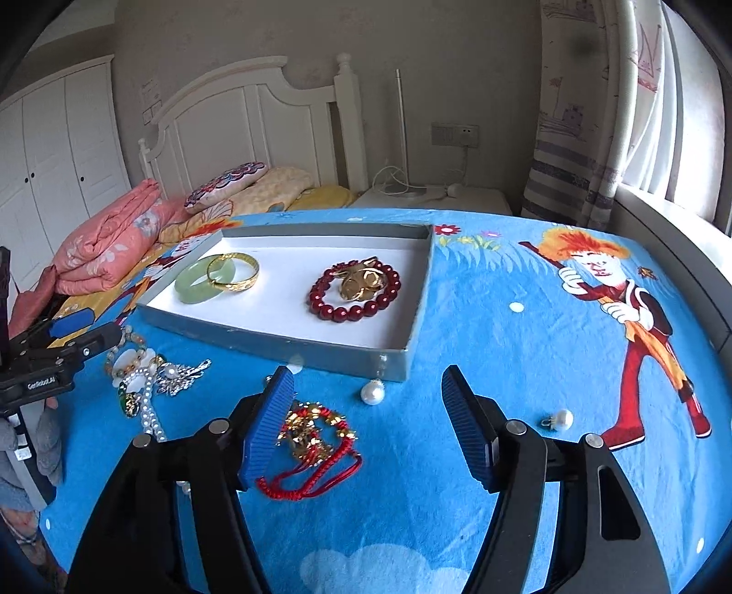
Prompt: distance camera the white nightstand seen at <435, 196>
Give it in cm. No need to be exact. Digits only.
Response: 87

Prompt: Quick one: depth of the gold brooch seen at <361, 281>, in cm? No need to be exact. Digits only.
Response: 24

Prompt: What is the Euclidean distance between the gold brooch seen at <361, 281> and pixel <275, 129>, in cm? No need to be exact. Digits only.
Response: 111

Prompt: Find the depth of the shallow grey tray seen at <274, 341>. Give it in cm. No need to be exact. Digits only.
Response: 18

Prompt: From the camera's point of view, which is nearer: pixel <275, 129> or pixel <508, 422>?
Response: pixel <508, 422>

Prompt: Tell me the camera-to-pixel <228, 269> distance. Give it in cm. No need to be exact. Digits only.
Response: 28

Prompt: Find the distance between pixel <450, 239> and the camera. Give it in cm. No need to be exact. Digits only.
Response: 32

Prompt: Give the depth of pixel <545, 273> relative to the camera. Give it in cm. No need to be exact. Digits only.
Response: 25

